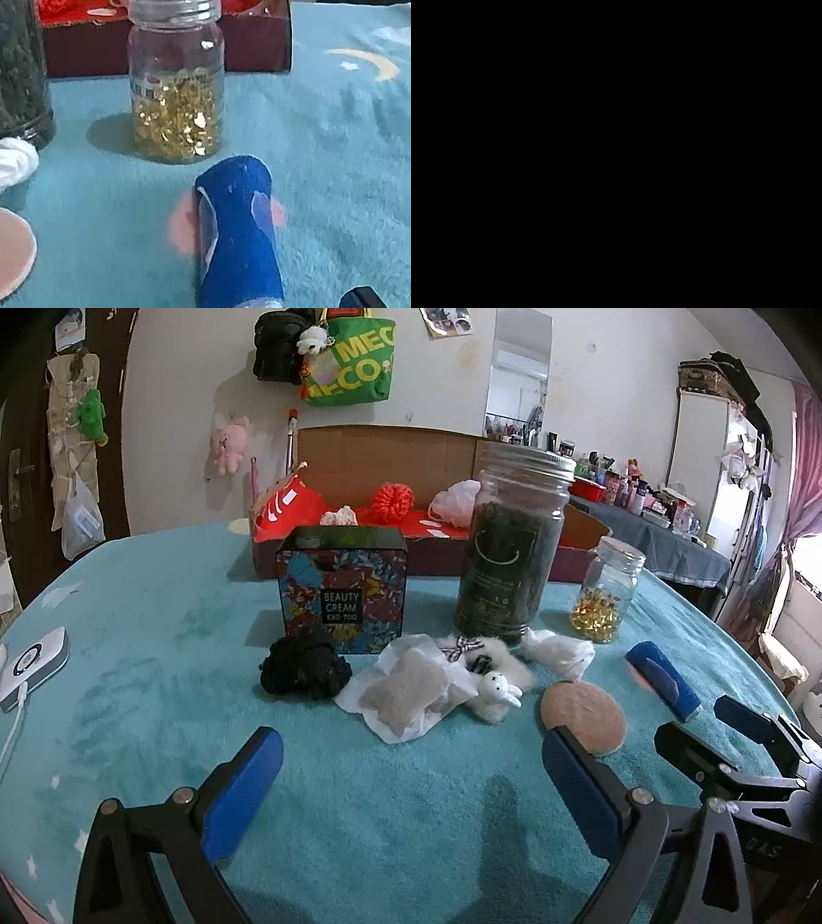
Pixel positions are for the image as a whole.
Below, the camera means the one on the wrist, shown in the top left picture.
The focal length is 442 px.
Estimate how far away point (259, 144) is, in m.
0.214
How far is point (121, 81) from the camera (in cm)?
28.9
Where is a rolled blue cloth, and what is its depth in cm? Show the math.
Position in the image: (238, 240)
Edges: (194, 244), (276, 242)
Apparent size = sqrt((276 - 194)^2 + (244 - 242)^2) = 82 px
Real size ≈ 2.8 cm
Depth = focal length * real size / apparent size = 442 * 2.8 / 82 = 15.1 cm
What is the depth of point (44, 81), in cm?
21.6
